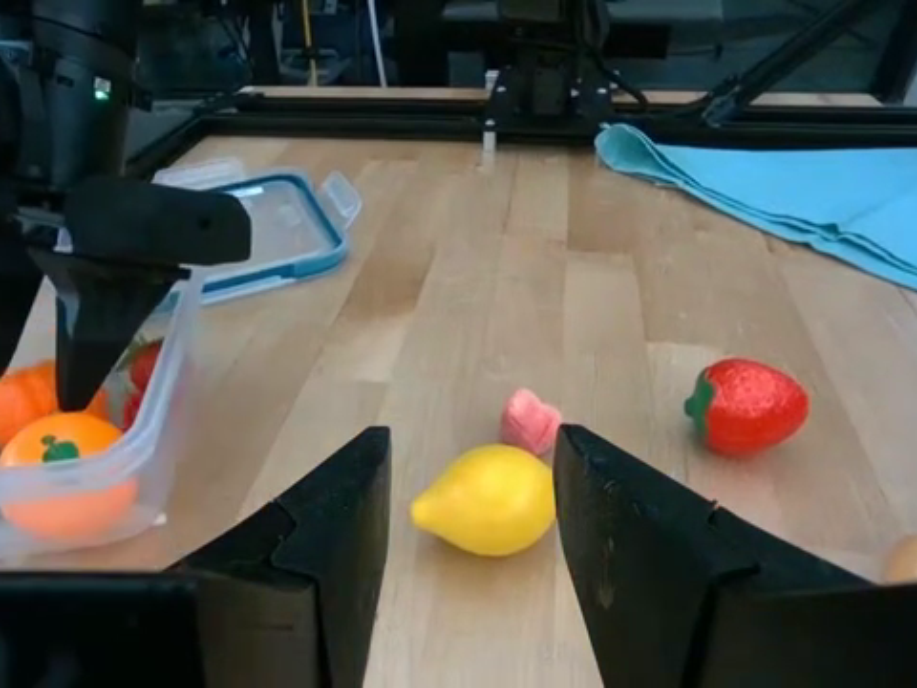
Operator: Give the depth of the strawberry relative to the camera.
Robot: 26.8 cm.
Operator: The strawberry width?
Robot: 4.6 cm.
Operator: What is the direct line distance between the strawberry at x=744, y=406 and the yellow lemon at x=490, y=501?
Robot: 12.4 cm.
